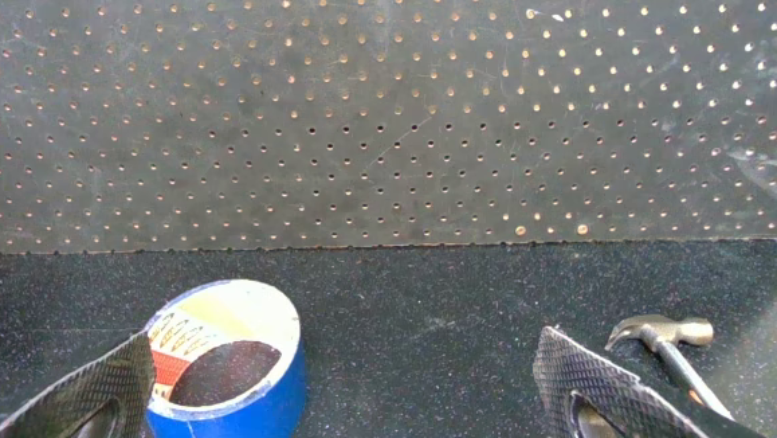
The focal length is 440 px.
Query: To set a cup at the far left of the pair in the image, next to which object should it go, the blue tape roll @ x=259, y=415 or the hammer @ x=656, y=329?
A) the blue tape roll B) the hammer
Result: A)
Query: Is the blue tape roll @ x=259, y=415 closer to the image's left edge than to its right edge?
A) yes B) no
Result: A)
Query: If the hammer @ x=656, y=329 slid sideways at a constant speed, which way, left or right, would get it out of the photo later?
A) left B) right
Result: A)
